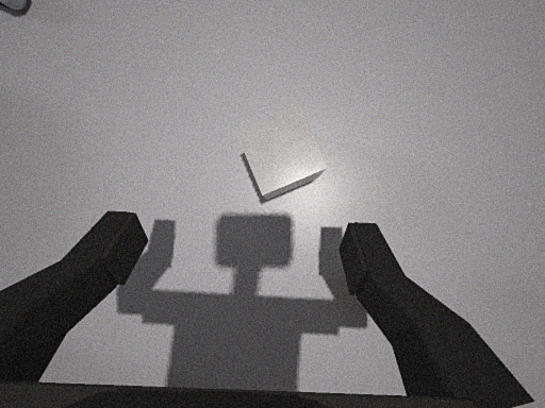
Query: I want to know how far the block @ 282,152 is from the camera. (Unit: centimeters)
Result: 10.2 cm
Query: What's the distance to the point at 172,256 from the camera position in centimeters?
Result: 13.3 cm
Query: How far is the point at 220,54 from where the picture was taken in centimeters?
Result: 13.7 cm
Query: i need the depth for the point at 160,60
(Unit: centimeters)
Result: 13.8 cm
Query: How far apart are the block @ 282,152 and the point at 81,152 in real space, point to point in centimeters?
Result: 12.3 cm
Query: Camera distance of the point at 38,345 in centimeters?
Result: 6.2 cm
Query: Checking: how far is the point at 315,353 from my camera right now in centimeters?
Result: 12.7 cm
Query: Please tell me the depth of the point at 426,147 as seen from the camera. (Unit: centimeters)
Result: 12.9 cm
